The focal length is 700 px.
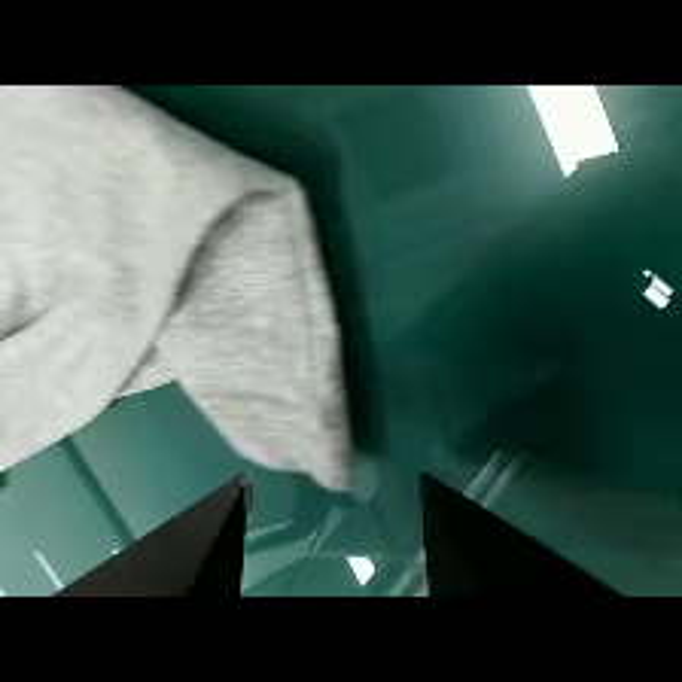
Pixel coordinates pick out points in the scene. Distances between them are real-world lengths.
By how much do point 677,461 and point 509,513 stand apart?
0.043 m

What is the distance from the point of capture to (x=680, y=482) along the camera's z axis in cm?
14.4

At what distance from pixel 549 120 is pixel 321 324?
0.070 meters

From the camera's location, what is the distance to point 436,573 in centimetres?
15.5

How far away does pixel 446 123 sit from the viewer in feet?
0.435

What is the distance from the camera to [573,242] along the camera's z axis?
130 millimetres

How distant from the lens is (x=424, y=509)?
161 millimetres

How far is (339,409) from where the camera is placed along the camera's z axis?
18.4cm

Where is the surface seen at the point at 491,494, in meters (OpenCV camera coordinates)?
(0.049, 0.029, 0.175)

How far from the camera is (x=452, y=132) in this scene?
5.23 inches

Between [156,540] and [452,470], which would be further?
[452,470]

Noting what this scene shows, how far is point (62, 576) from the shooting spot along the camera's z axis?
1.383 ft

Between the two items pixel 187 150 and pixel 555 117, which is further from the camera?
pixel 187 150

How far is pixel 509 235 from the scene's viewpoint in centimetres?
13.7

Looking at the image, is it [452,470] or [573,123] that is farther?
[452,470]

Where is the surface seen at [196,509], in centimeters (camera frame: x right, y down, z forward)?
(-2.1, 2.7, 14.3)

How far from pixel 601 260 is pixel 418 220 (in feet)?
0.122

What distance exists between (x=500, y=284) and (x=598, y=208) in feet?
0.082

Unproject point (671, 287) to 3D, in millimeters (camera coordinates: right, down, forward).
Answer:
(66, -16, 124)

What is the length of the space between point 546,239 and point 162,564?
0.303 ft

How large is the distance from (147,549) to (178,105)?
0.107 metres
